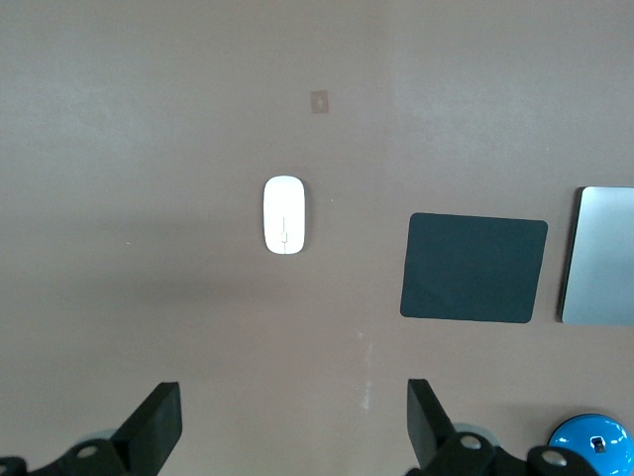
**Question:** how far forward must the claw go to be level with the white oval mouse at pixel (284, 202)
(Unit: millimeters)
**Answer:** 390mm

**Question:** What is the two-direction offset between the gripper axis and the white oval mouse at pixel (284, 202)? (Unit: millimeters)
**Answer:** left: 40mm, up: 84mm

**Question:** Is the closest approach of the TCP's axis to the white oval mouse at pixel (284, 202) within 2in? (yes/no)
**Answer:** no

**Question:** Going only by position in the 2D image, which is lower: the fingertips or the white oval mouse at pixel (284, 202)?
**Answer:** the fingertips

